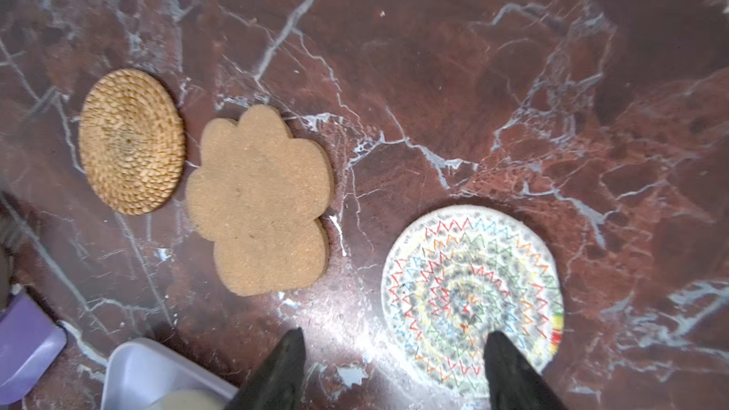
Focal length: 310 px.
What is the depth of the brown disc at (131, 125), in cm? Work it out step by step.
Real size ≈ 10.7 cm
Opposite edges: (131, 69), (131, 214)
Size in pixels = 214 − 69 = 145 px
Depth = focal length × real size ÷ size in pixels = 310 × 10.7 ÷ 145 = 22.9 cm
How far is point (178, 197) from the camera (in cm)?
24.3
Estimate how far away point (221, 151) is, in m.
0.222
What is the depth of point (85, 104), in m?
0.256
